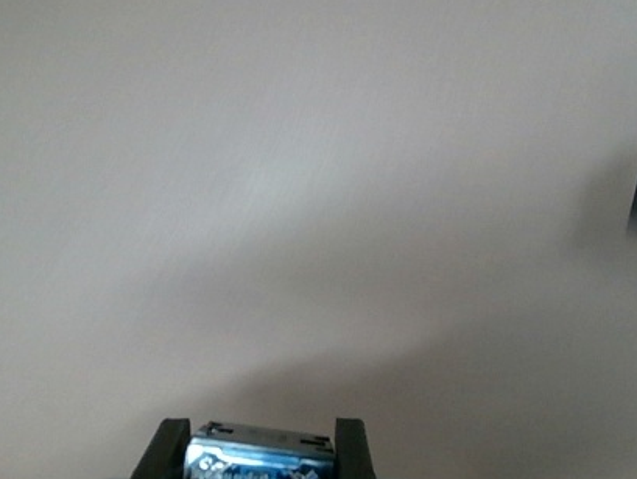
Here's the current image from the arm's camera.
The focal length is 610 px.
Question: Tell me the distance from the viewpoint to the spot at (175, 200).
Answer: Estimated at 8.8 inches.

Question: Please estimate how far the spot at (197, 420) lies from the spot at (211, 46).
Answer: Looks like 5.5 inches.

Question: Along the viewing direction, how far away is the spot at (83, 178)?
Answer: Around 8.8 inches.

